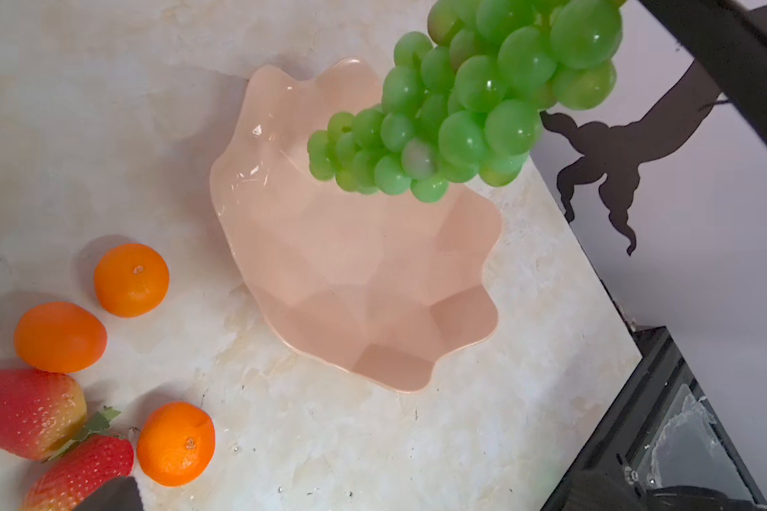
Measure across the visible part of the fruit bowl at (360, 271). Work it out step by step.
True span ≈ 23.0 cm
Edge pixels: (241, 109), (456, 349)
Apparent span = √((456 − 241)² + (349 − 109)²) = 322 px
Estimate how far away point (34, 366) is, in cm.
23.6
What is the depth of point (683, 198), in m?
0.56
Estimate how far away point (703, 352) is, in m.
0.59
